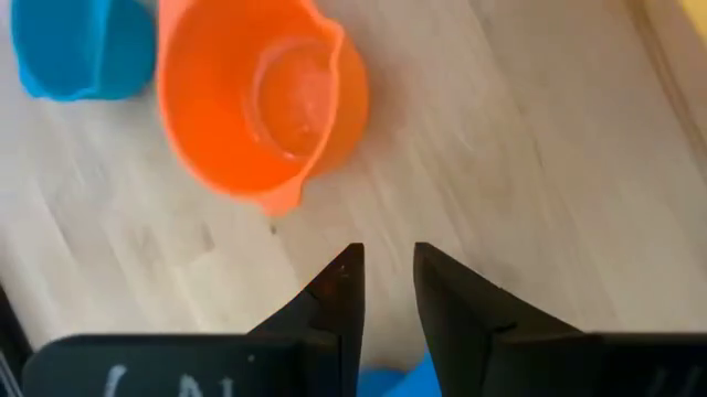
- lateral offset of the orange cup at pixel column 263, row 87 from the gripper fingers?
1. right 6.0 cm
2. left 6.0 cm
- 2. left 6.0 cm
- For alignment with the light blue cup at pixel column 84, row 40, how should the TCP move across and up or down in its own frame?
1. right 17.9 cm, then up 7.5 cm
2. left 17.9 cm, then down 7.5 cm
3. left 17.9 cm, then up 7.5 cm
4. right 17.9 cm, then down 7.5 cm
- 3. left 17.9 cm, then up 7.5 cm
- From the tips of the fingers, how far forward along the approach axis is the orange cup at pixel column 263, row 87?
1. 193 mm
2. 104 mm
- 2. 104 mm
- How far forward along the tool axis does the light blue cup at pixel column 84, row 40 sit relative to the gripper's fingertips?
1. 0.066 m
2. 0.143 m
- 2. 0.143 m
